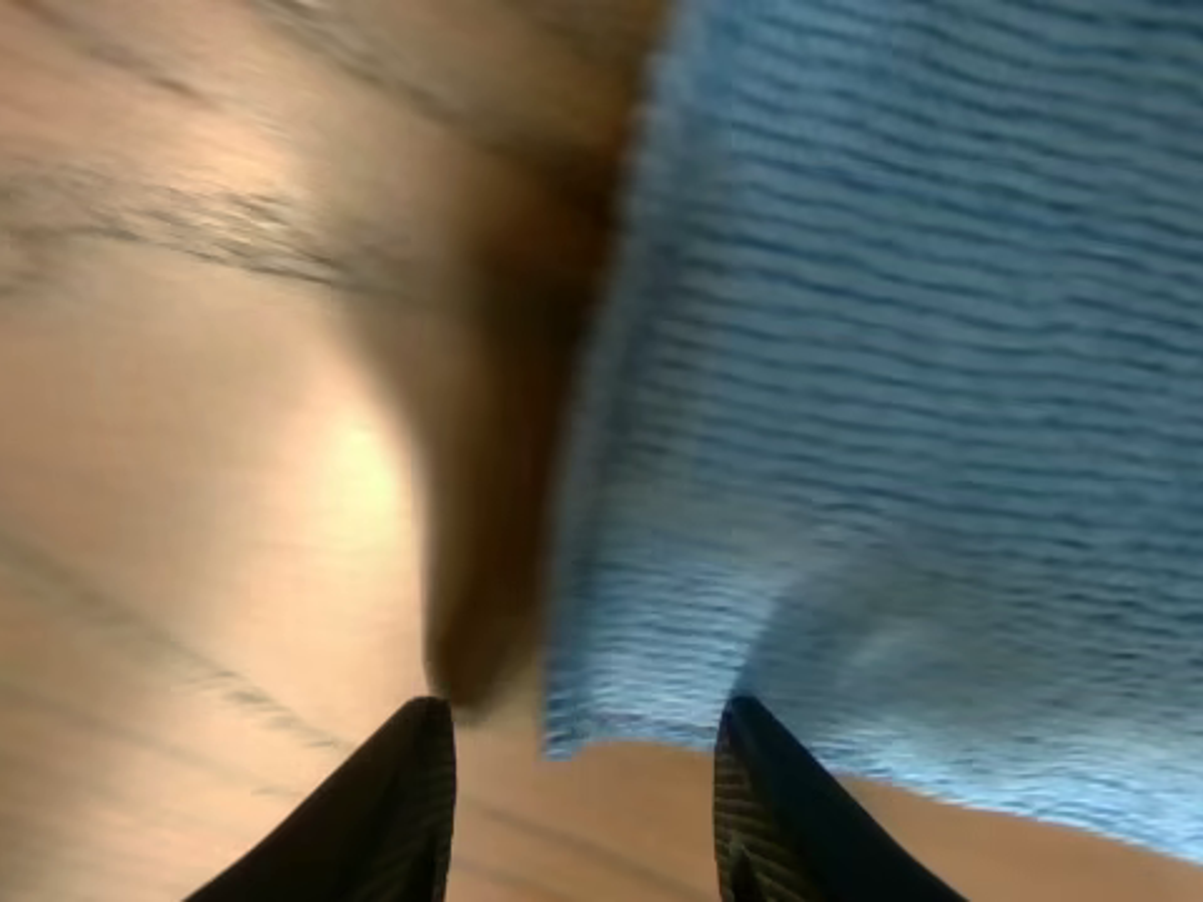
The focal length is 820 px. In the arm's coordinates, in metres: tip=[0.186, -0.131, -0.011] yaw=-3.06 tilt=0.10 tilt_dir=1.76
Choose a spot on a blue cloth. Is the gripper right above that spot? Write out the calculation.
Blue cloth: pixel (968, 492)
Where the gripper would land: (571, 731)
Error right in the picture: about 0.037 m
Error up in the picture: about 0.035 m
Picture right, in the arm's axes = (cos(yaw), sin(yaw)) = (cos(-3.06), sin(-3.06)) = (-0.997, -0.082)
Picture up, in the arm's axes = (-sin(yaw), cos(yaw)) = (0.082, -0.997)
Move = error right * picture right + error up * picture up = 0.037 * (-0.997, -0.082) + 0.035 * (0.082, -0.997) = (-0.034, -0.038) m
New position = tip + move = (0.186, -0.131) + (-0.034, -0.038) = (0.152, -0.169) m
Distance to move = sqrt((-0.034)^2 + (-0.038)^2) = 0.051 m
Lined up (within 0.02 m)? 0.051 >= 0.02, so no
